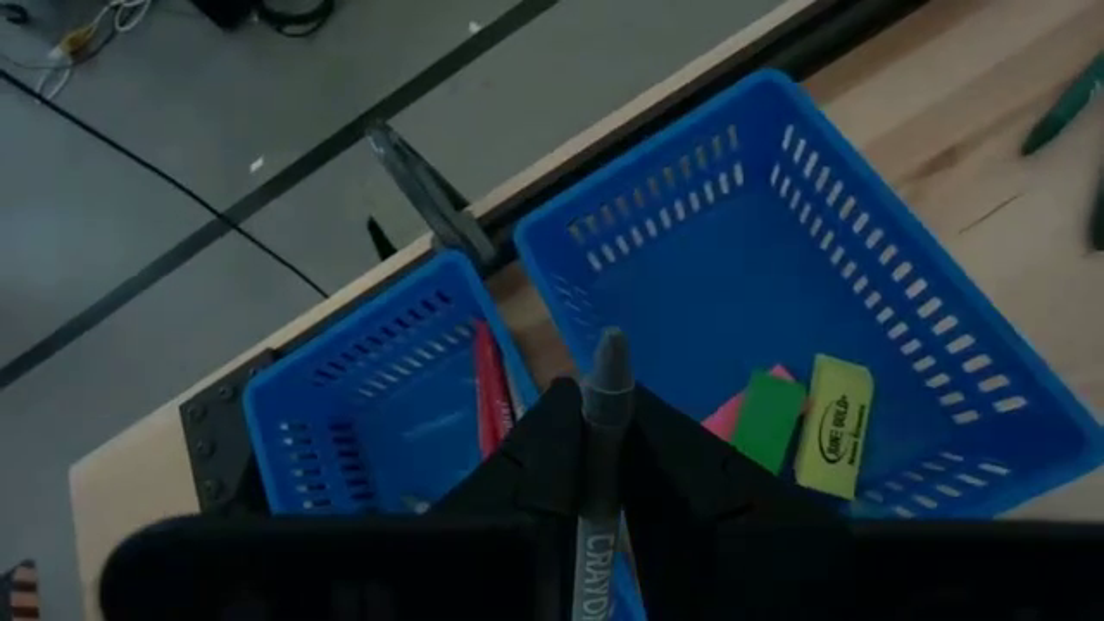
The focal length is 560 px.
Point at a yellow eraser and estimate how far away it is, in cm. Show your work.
Location: (840, 390)
Opposite edges: (822, 490), (847, 363)
Size in the image = sqrt((847 - 822)**2 + (490 - 363)**2) = 129 px
Physical size ~ 4.7 cm
Distance from the camera = focal length * physical size / size in the image = 560 * 4.7 / 129 = 20.4 cm
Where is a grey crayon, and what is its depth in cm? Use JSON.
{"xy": [608, 387], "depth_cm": 9.0}
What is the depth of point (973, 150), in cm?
22.1
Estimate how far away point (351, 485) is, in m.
0.25
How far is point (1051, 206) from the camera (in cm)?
20.8
